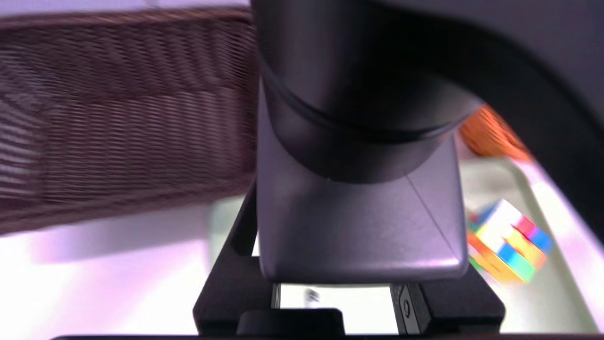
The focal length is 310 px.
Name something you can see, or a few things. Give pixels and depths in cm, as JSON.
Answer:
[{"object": "black bottle", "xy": [359, 189], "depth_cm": 6.9}]

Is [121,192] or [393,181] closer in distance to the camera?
[393,181]

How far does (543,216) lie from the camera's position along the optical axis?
36.7 cm

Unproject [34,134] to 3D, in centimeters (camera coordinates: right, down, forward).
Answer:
(-28.2, -3.9, 31.8)

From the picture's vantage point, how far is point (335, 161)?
6.2 cm

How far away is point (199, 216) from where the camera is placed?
336 millimetres

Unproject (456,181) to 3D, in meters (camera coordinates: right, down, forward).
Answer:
(0.036, 0.002, 0.071)

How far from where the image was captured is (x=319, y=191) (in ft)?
0.23

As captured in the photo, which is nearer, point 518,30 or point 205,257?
point 518,30

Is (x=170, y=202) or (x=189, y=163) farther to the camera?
(x=189, y=163)

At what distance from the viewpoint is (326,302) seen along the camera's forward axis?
0.31m

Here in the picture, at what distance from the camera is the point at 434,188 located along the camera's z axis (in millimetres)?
70

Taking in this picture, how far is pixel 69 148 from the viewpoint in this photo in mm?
338

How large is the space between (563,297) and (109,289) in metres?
0.48

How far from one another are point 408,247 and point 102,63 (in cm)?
36.9

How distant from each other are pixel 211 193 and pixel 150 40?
0.18 m

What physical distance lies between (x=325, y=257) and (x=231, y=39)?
1.032ft

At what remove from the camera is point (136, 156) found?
345 mm
